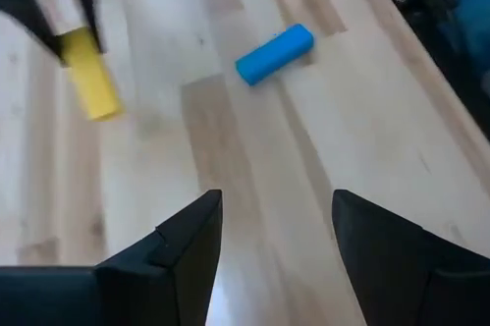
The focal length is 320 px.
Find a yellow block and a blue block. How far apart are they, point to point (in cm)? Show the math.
Yellow block: at (81, 56), depth: about 25.0 cm
Blue block: at (285, 49), depth: about 29.4 cm
Gap in the image plane: about 16.7 cm
Depth gap = 29.4 - 25.0 = 4.4 cm
Total distance = sqrt(gap in the image plane^2 + depth gap^2) = sqrt(16.7^2 + 4.4^2) = 17.3 cm
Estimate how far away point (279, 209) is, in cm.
25.2
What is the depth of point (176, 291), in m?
0.06
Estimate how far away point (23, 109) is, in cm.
34.0
